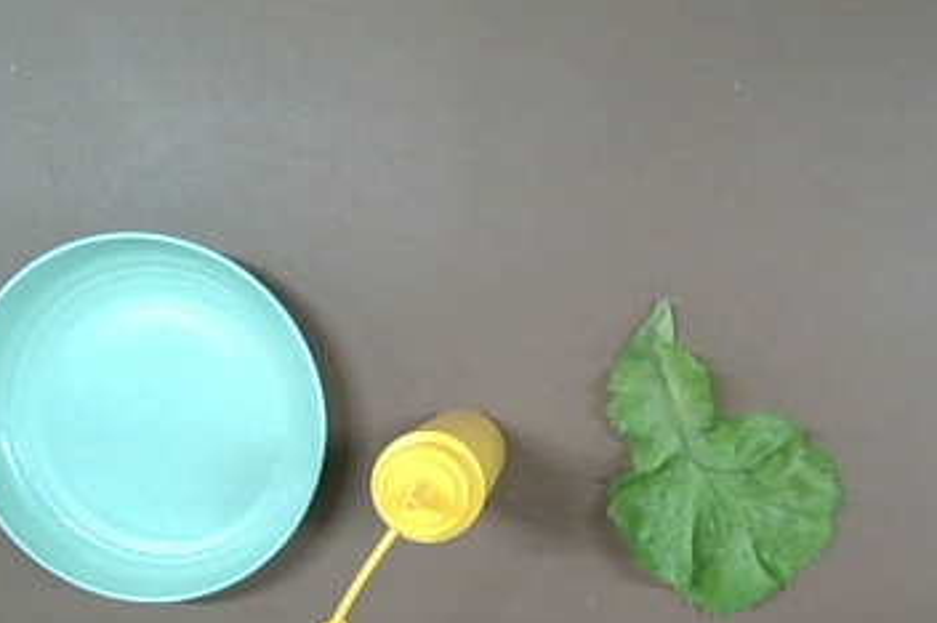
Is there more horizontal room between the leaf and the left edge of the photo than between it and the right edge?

yes

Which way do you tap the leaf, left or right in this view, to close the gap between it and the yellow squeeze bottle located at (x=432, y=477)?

left

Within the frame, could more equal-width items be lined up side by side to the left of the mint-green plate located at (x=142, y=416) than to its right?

no

